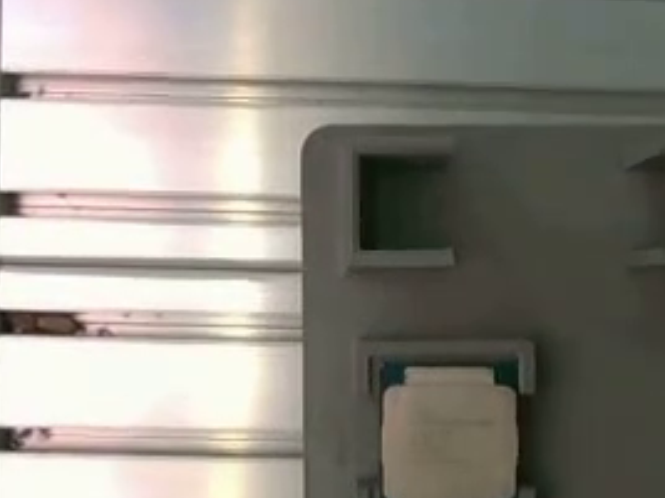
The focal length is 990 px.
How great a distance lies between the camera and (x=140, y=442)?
334 millimetres

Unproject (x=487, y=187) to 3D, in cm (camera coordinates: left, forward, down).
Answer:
(-5.1, 32.3, -2.0)

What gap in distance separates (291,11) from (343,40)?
0.066 feet

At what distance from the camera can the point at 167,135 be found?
335 mm

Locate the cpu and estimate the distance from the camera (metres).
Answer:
(450, 444), 0.308 metres

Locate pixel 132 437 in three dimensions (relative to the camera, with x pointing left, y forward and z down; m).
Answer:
(0.067, 0.334, 0.064)

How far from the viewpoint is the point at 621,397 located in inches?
12.61

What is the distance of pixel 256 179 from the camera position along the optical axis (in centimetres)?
33.3

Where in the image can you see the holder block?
(604, 305)

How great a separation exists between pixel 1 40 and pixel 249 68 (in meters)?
0.085

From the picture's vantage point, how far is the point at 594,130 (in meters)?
0.322

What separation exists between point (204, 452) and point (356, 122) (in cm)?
12.2

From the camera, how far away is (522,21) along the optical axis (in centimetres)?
33.0

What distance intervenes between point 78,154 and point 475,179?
132mm

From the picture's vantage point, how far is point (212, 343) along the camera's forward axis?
33.3cm

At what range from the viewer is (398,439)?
30.9 centimetres

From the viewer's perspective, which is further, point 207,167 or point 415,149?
point 207,167

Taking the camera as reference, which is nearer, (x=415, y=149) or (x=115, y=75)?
(x=415, y=149)
